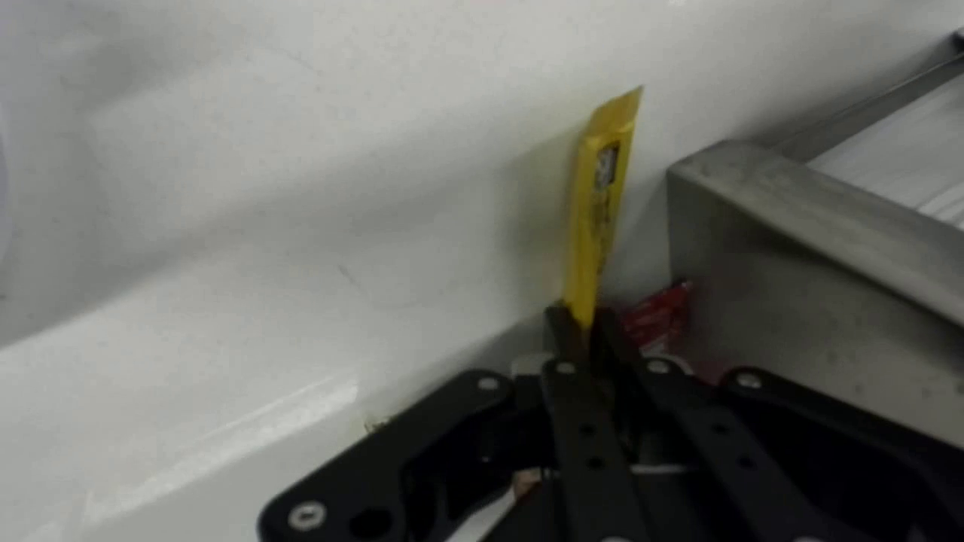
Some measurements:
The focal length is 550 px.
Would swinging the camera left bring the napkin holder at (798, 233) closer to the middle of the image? No
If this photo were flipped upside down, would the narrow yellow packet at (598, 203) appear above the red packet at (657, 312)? No
